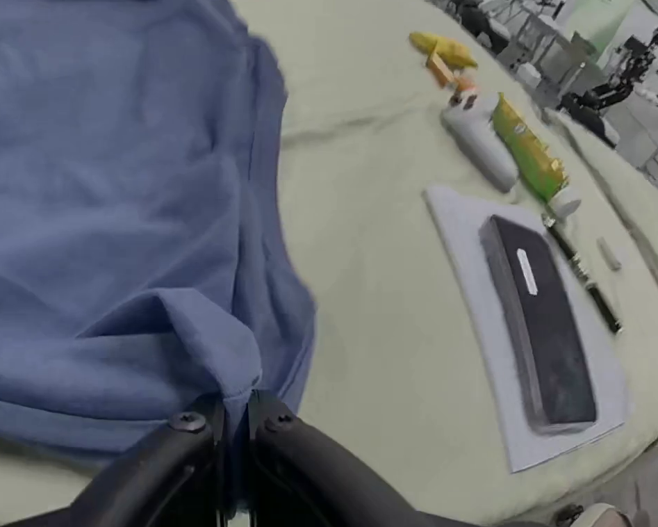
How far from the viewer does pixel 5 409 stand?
85mm

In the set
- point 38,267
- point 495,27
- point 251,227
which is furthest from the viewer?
point 495,27

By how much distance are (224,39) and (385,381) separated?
0.28 metres

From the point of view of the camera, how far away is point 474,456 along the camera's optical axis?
0.19m

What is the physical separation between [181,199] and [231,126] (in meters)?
0.07

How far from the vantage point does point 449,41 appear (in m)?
0.57

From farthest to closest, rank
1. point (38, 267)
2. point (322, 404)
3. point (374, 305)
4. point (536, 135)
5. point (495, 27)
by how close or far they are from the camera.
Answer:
point (495, 27) → point (536, 135) → point (374, 305) → point (322, 404) → point (38, 267)

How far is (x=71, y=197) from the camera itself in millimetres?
173

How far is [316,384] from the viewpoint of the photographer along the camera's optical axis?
18.0 cm

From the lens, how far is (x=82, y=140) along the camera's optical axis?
19.8 centimetres

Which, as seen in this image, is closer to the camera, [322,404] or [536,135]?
[322,404]

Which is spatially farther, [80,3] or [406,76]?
[406,76]

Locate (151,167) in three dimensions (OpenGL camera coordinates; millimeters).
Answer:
(-101, 55, -206)

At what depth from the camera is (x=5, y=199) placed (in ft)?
0.50

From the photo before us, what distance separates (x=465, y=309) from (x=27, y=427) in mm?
242

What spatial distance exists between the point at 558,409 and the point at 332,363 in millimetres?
162

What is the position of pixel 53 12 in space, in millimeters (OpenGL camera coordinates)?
(-250, 235, -254)

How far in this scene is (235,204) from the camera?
19.6cm

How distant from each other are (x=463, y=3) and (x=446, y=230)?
544.5cm

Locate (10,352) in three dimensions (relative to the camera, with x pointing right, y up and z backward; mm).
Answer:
(-95, -30, -92)

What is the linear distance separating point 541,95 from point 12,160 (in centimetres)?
493.4

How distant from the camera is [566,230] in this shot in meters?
0.40
